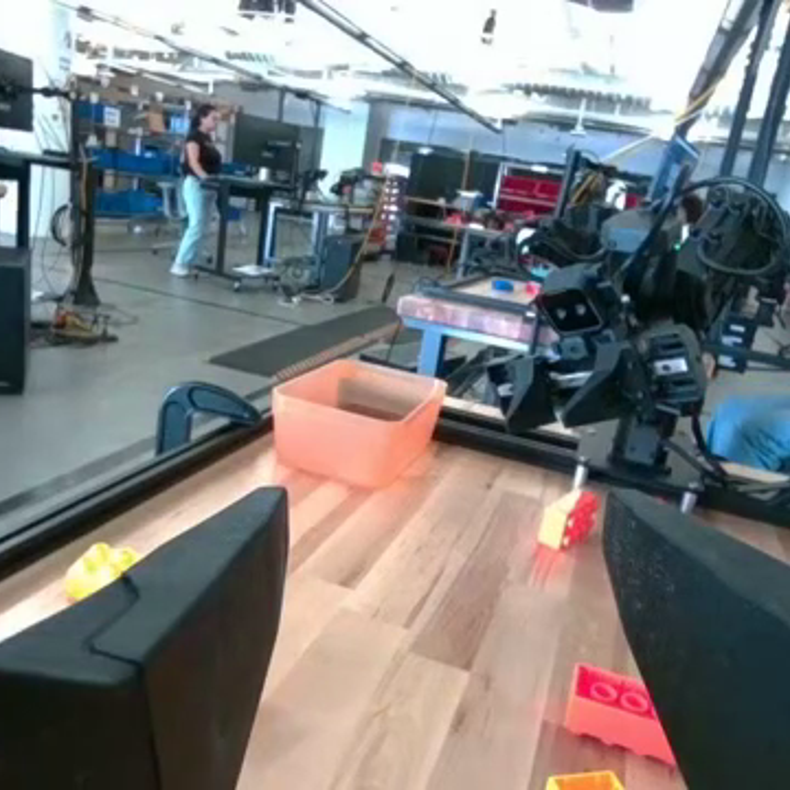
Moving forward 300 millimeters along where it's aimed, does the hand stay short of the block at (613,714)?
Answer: no
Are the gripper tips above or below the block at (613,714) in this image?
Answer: above
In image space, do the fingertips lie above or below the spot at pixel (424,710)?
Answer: above
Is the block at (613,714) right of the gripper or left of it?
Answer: right
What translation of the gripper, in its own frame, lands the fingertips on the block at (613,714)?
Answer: 101 millimeters right, then 220 millimeters down, then 191 millimeters forward
